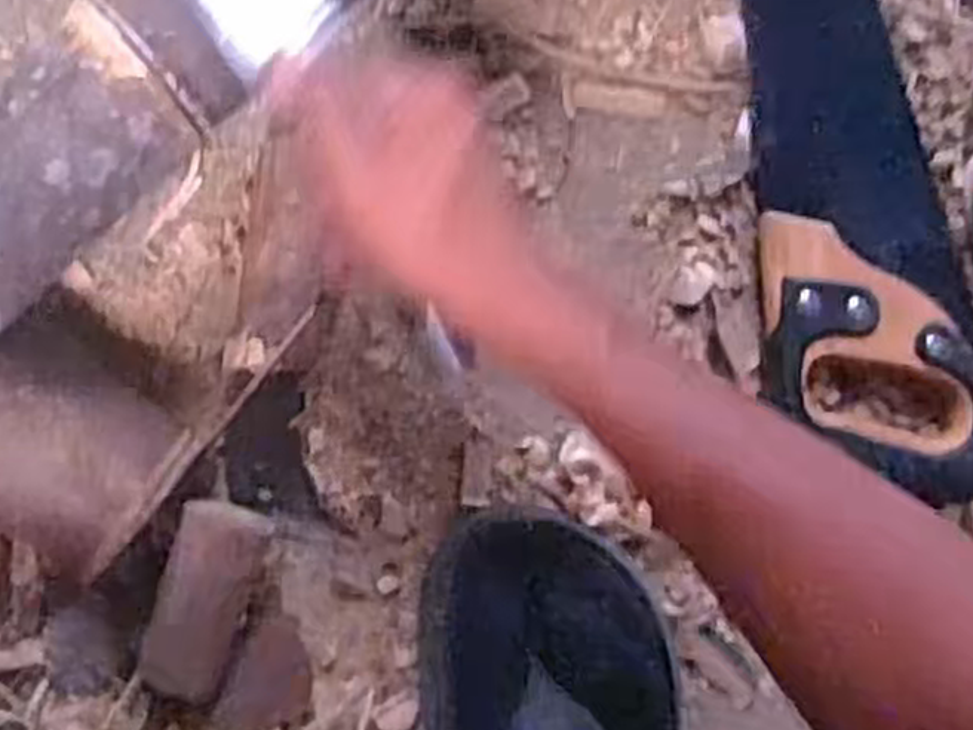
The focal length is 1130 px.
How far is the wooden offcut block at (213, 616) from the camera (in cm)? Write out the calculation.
Edges: (235, 504), (171, 700)
Physical size ≈ 9.3 cm
Apparent size = √((235 - 171)² + (700 - 504)²) = 206 px
Depth = focal length × physical size / apparent size = 1130 × 9.3 / 206 = 51.0 cm
